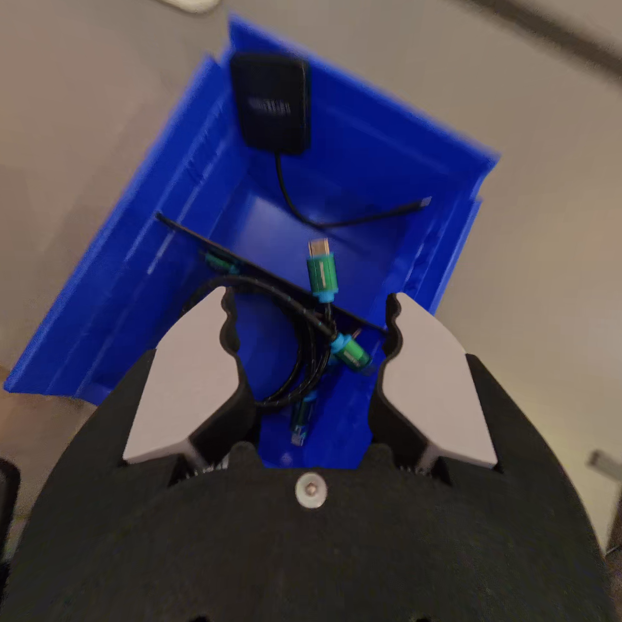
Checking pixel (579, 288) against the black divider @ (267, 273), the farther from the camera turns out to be pixel (579, 288).
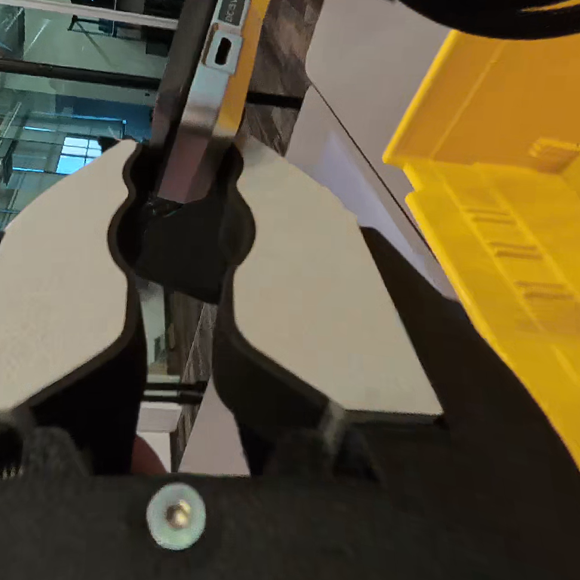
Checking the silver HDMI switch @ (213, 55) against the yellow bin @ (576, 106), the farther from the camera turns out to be the yellow bin.
